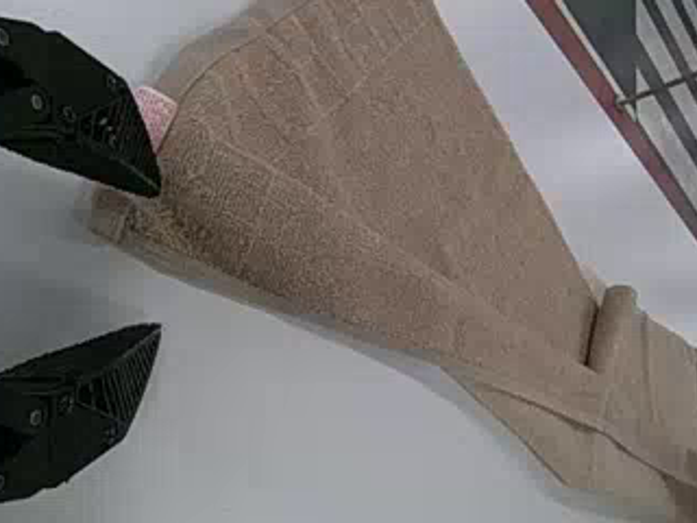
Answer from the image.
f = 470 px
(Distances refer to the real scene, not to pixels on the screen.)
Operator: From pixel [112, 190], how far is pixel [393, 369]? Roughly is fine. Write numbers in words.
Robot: one hundred eighty-three millimetres
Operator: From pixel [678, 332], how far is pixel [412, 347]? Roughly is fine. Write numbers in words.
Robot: five hundred thirty-two millimetres
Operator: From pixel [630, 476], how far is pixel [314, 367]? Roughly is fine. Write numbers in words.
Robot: three hundred seventy-seven millimetres
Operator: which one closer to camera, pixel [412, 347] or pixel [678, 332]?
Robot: pixel [412, 347]
